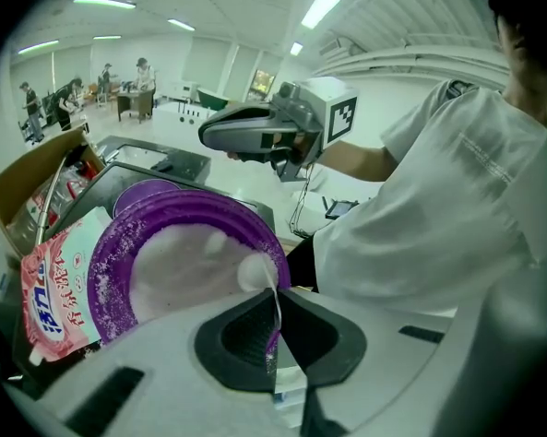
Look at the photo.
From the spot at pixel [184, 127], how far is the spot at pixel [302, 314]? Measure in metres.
3.101 metres
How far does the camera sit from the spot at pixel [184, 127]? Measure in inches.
80.7 inches
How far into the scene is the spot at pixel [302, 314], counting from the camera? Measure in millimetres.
74 millimetres
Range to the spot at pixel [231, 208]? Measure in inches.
6.1 inches
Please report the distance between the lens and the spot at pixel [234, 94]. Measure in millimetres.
3711 millimetres
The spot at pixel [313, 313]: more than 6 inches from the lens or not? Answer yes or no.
no
